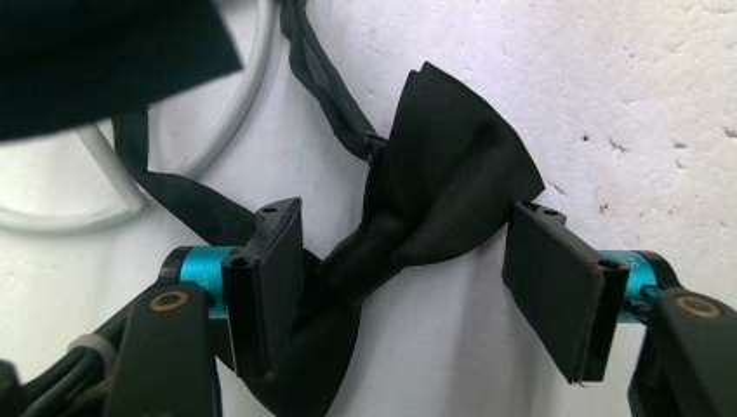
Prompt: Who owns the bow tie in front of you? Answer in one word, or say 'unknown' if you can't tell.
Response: Unknown

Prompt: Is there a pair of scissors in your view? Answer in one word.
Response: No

Prompt: Who is nearer to the camera, the spot at pixel [572, 113] or the spot at pixel [280, 299]?
Response: the spot at pixel [280, 299]

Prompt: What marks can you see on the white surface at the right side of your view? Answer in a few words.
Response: Small dark specks and dents

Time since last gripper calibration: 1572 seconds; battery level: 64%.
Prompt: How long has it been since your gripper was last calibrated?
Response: It has been 1572 seconds since my gripper was last calibrated.

